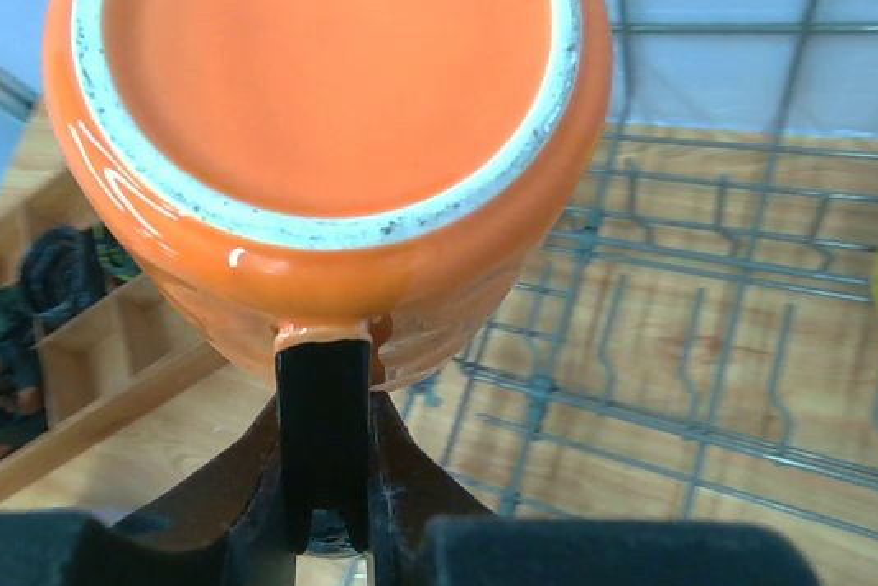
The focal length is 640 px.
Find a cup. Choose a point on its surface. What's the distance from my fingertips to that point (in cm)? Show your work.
Where the fingertips would meet: pixel (335, 407), depth ≈ 14.9 cm
Cup: pixel (329, 134), depth ≈ 8.3 cm
Forward = object depth - fingertip depth = 8.3 - 14.9 = -6.6 cm
Right of the fingertips ≈ 0.2 cm
Down from the fingertips ≈ -4.4 cm
Total distance = √(forward² + right² + down²) = √((-6.6)² + 0.2² + (-4.4)²) = 7.9 cm
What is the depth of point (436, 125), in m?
0.083
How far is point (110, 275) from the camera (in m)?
0.544
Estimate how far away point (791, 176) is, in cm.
39.1
